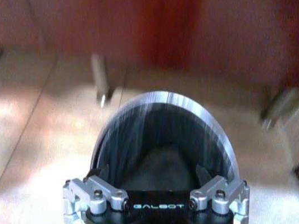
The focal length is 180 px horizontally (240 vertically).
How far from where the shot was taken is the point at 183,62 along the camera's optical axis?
18.95 inches

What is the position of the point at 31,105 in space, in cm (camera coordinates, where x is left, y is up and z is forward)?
(44.6, 1.7, 67.7)

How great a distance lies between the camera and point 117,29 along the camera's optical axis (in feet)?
1.44

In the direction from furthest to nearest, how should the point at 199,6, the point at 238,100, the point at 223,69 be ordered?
the point at 238,100, the point at 223,69, the point at 199,6

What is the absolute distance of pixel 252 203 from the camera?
567 millimetres

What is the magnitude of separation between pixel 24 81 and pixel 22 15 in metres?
0.36

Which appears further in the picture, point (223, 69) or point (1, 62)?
point (1, 62)

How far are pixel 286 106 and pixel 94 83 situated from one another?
706 millimetres

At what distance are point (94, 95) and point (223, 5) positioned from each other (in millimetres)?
511

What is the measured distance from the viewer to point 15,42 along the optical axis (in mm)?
488

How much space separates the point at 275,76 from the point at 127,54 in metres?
0.39

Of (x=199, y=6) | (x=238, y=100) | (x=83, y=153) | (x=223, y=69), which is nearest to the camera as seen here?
(x=199, y=6)

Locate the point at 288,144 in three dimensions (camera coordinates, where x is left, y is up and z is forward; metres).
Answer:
(-0.493, -0.085, 0.665)

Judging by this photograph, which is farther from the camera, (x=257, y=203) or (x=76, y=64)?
(x=76, y=64)

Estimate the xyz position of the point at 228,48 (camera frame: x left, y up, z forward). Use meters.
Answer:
(-0.188, 0.115, 0.443)

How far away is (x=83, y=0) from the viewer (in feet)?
1.31

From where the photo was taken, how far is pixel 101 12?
0.41 meters

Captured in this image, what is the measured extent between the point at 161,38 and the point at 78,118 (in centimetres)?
39.6

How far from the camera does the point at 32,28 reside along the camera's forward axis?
456 millimetres

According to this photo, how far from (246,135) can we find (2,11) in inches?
31.19

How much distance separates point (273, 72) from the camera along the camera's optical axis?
47.9 cm

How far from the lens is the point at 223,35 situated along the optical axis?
42.3cm

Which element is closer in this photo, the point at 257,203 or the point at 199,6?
the point at 199,6
